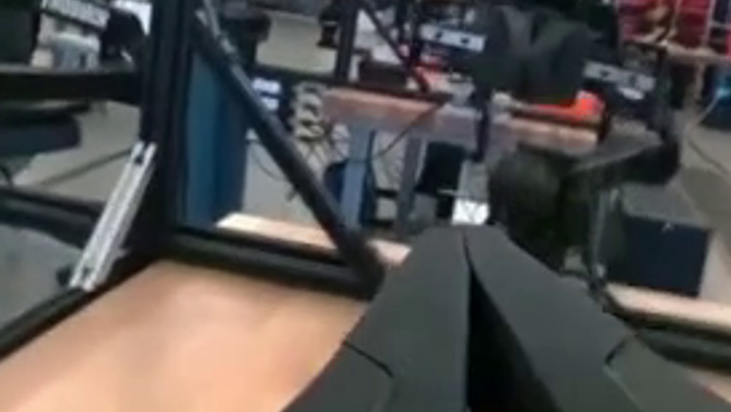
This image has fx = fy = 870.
- The point at column 41, row 199 — depth?
A: 0.92 m
B: 0.55 m
C: 0.33 m
- A
- Tell me how far it is between the point at column 325, row 65 and the point at column 700, row 100.
A: 1.83 m
B: 0.84 m
C: 3.97 m
- C
- Which one's nearer, the point at column 295, row 84 or the point at column 700, row 100?
A: the point at column 295, row 84
B: the point at column 700, row 100
- A
